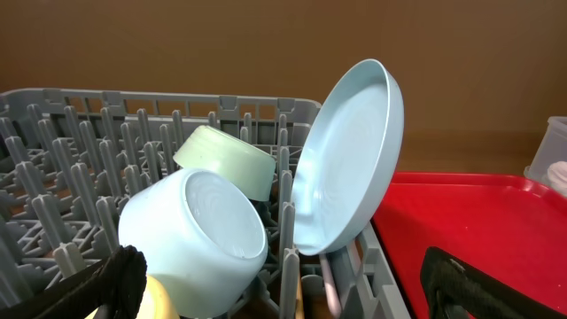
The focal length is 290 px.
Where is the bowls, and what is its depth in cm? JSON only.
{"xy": [196, 225], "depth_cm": 18.3}
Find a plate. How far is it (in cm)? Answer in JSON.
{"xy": [349, 159], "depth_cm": 27.9}
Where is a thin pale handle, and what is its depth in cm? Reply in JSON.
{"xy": [330, 285], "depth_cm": 24.7}
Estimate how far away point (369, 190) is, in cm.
18.8
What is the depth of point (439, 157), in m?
0.534
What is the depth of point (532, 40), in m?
0.562
